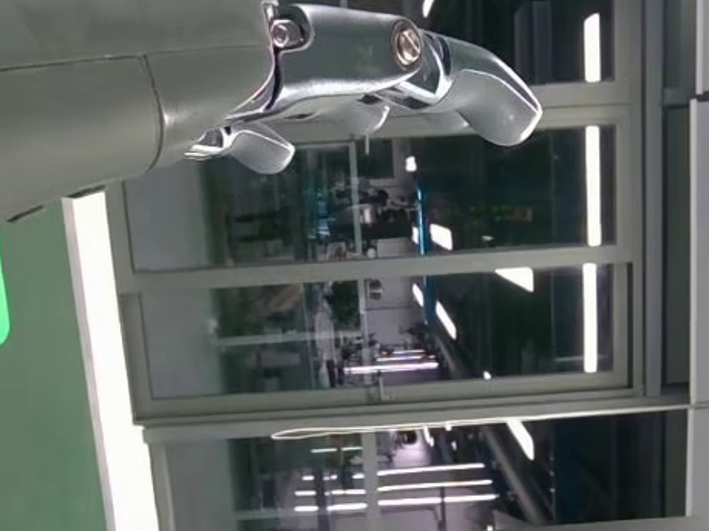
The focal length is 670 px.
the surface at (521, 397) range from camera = 264 cm
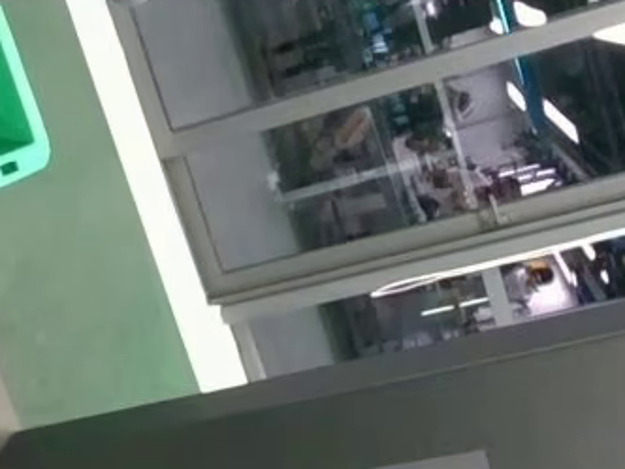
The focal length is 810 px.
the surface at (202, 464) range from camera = 49 cm
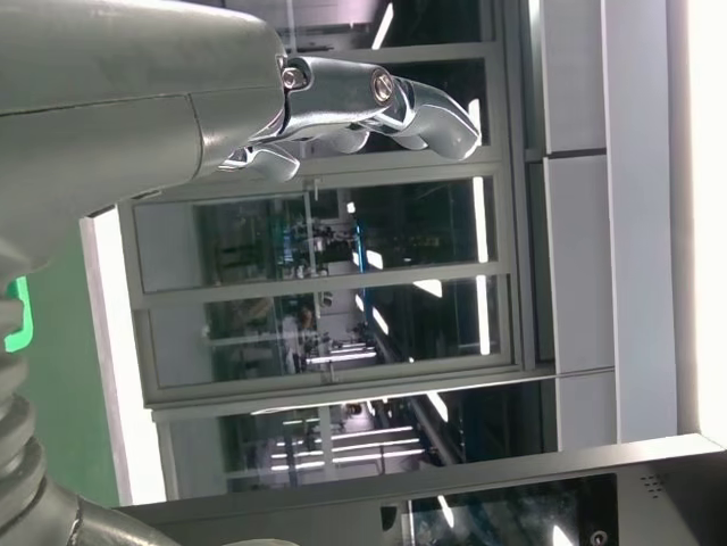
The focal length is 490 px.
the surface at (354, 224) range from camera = 265 cm
